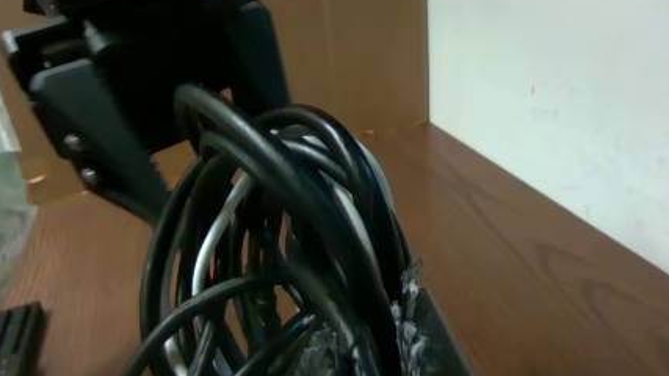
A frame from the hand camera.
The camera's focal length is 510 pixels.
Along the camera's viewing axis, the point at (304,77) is 1.025 m out.
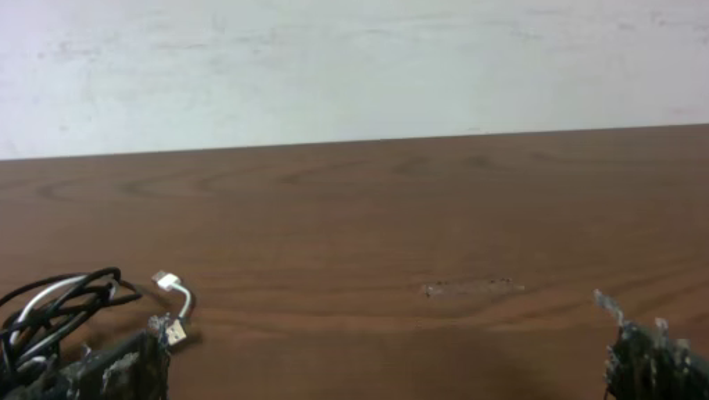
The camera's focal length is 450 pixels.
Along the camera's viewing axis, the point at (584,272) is 0.354 m out.
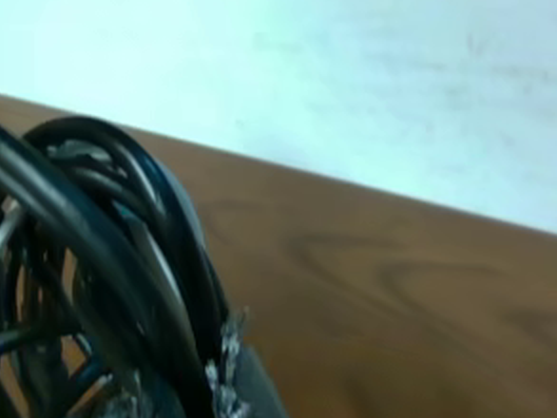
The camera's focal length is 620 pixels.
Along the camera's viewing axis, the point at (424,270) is 0.537 m out.
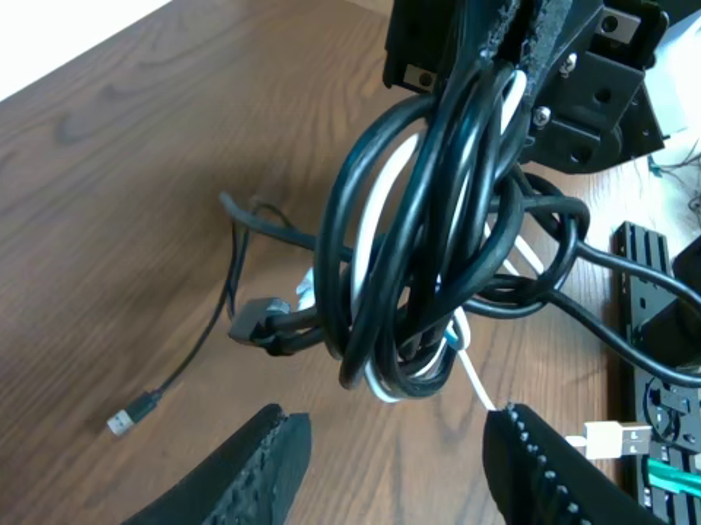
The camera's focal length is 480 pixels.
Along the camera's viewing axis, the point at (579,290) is 0.532 m out.
